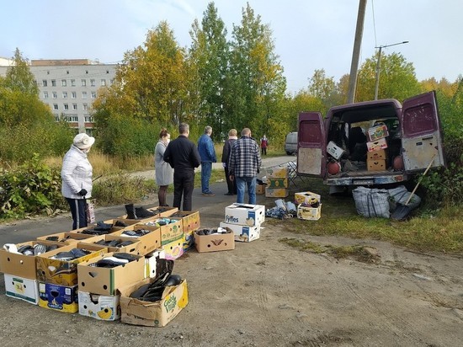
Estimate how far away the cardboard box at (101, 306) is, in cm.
332.2
